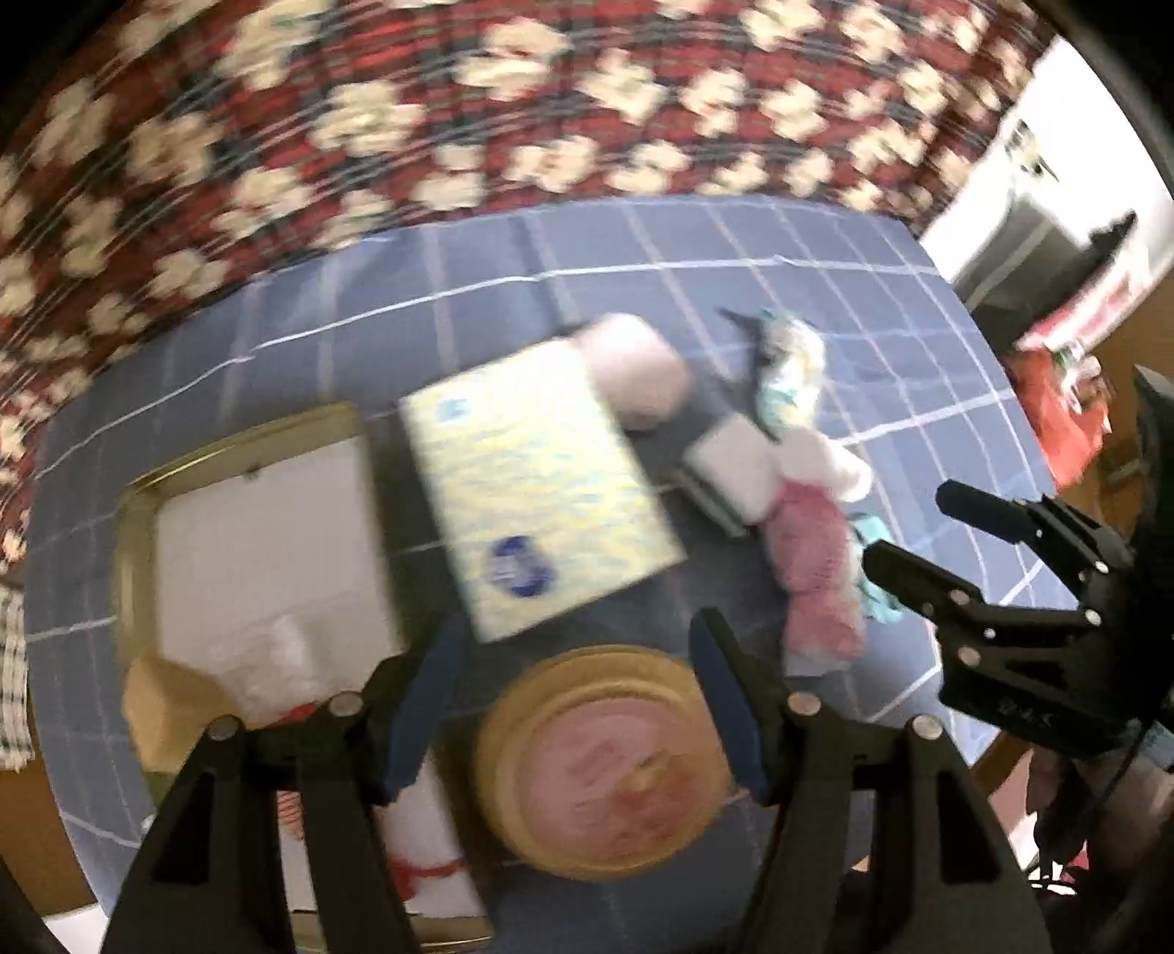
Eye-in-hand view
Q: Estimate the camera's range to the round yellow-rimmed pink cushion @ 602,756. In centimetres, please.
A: 16.3 cm.
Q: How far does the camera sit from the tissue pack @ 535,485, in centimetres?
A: I'd say 19.7 cm.
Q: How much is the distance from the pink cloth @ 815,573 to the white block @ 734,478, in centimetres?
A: 6.8 cm or so.
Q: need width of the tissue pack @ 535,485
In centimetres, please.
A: Around 9.6 cm across.
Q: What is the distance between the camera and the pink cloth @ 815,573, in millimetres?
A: 208 mm or so.
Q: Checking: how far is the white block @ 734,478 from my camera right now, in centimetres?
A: It's 23.3 cm away.
